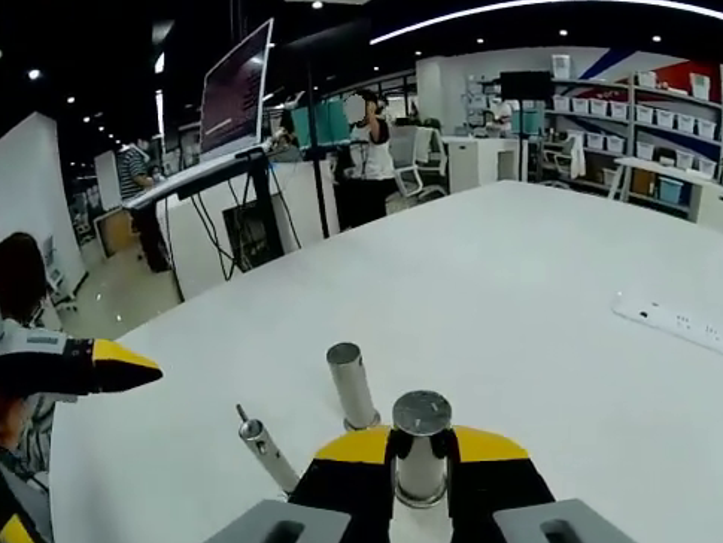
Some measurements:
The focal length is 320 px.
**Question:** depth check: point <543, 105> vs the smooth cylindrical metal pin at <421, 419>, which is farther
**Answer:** point <543, 105>

